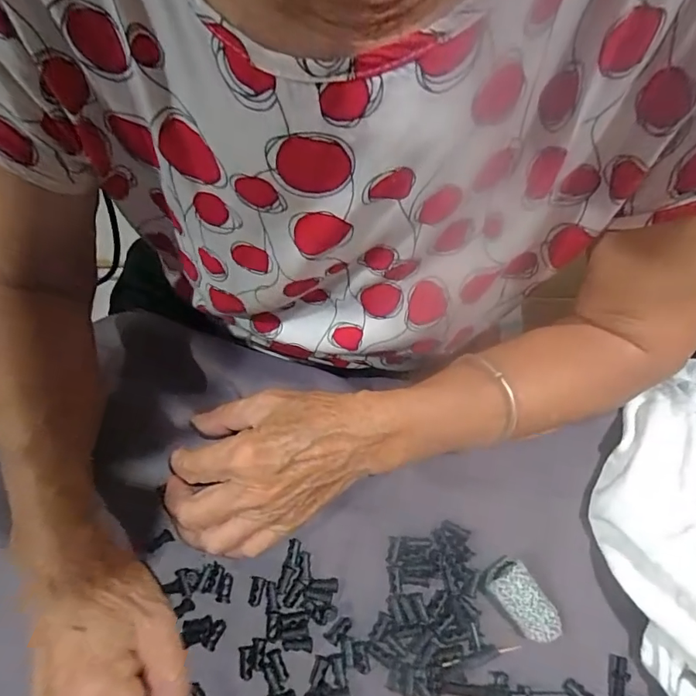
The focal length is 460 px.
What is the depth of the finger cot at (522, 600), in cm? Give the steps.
Endpoints: (493, 564), (556, 640)
Actual size ≈ 5.8 cm
Apparent size = √((556 − 493)² + (640 − 564)²) = 99 px
Distance from the camera = focal length × actual size ÷ apparent size = 460 × 5.8 ÷ 99 = 26.9 cm
